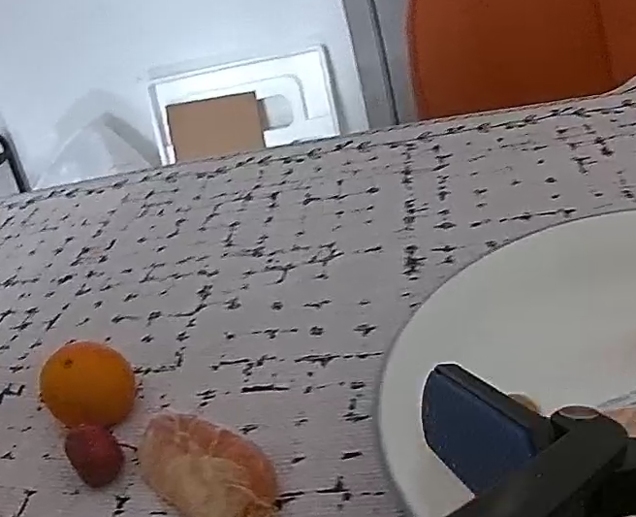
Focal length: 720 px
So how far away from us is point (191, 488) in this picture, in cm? Around 25.1 cm.
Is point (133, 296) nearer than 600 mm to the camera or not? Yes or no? Yes.
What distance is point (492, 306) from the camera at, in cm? Around 28.3 cm.
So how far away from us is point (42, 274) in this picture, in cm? Around 45.4 cm.
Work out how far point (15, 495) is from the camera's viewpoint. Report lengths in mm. Around 273 mm.
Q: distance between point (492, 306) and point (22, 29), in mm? Around 1817 mm.
